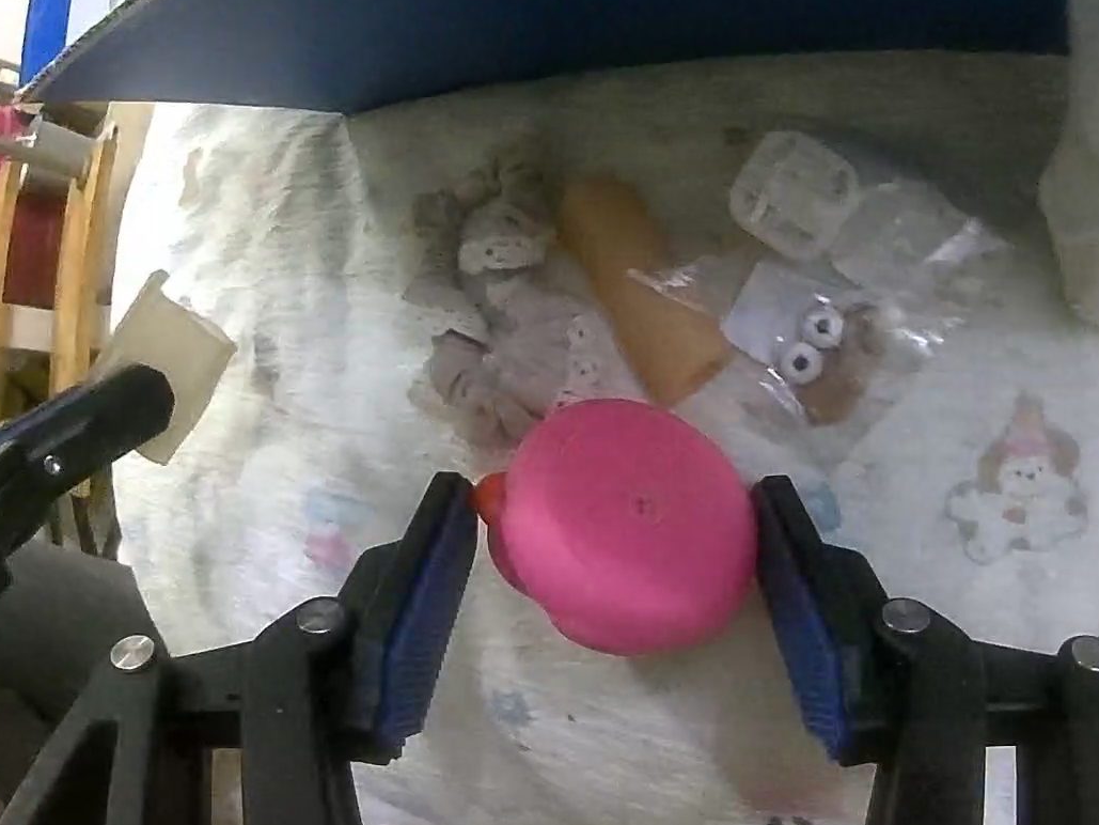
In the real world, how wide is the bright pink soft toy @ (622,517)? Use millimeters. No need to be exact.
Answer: 46 millimeters
